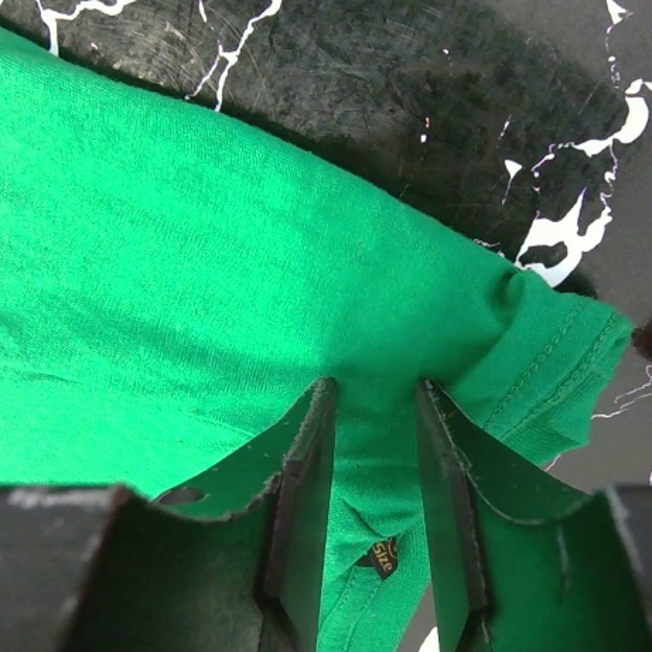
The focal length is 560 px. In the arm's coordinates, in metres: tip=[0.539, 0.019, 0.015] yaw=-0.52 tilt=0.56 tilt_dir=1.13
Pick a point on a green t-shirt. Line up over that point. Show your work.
Green t-shirt: pixel (146, 270)
Spot straight below the gripper: (373, 390)
Offset right in the picture ≈ -0.059 m
Offset up in the picture ≈ 0.032 m
Picture right, in the arm's axes = (cos(yaw), sin(yaw)) = (cos(-0.52), sin(-0.52)) = (0.868, -0.497)
Picture up, in the arm's axes = (-sin(yaw), cos(yaw)) = (0.497, 0.868)
Move = offset right × picture right + offset up × picture up = -0.059 × (0.868, -0.497) + 0.032 × (0.497, 0.868) = (-0.035, 0.057) m
Goal = tip + move = (0.539, 0.019) + (-0.035, 0.057) = (0.504, 0.076) m
Length of the move = √((-0.035)² + 0.057²) = 0.067 m
Lined up to begin with (within 0.02 m)? 0.067 ≥ 0.02, so no
